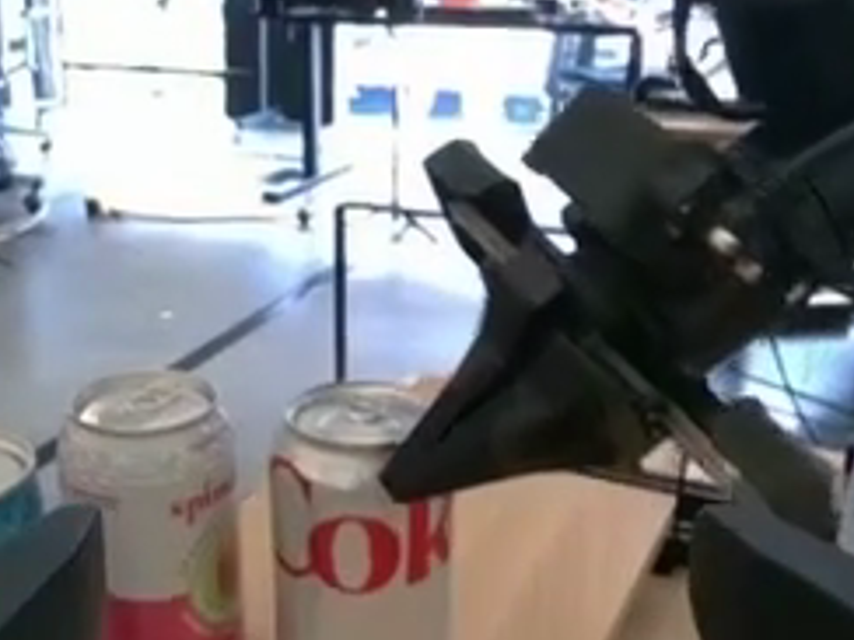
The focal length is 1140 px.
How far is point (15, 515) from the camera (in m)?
0.319
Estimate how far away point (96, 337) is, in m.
3.373
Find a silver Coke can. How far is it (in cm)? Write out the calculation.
Position in the image: (369, 561)
Edge pixels: (278, 564), (449, 555)
Span in pixels = sqrt((449 - 278)^2 + (564 - 555)^2) = 171 px
Real span ≈ 5.9 cm
Depth = focal length * real span / span in pixels = 1140 * 5.9 / 171 = 39.3 cm
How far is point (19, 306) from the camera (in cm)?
366.9
